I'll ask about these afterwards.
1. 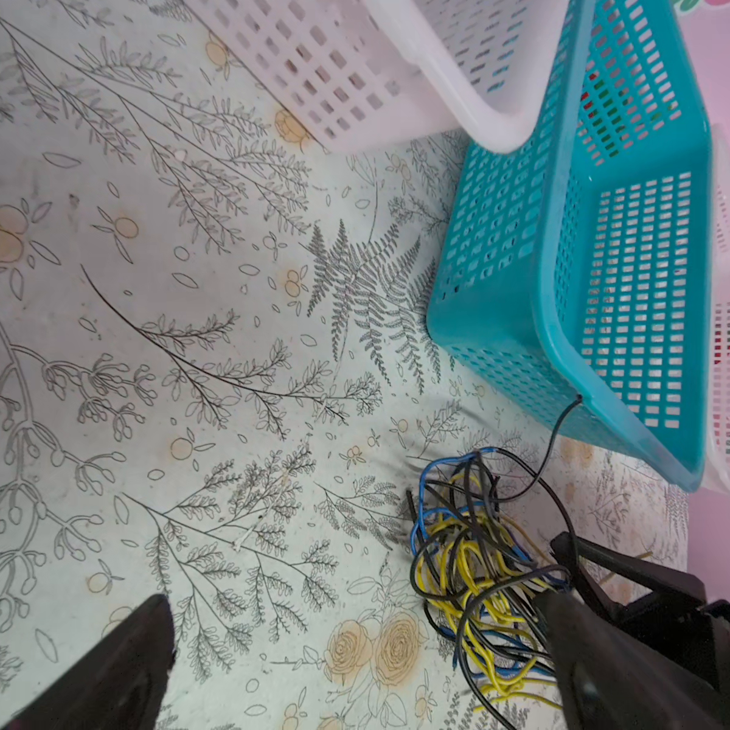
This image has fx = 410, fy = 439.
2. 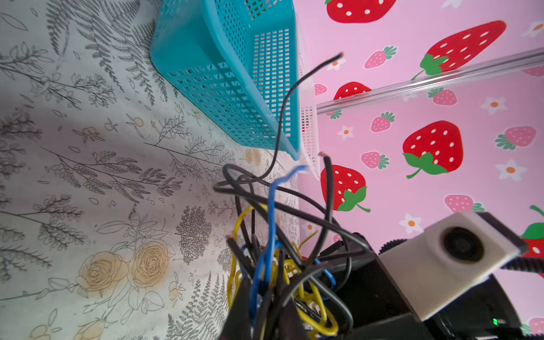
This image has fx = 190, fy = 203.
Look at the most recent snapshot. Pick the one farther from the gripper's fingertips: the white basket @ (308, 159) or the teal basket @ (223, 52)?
the white basket

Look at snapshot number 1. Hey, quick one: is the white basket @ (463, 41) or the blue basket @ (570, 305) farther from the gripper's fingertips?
the blue basket

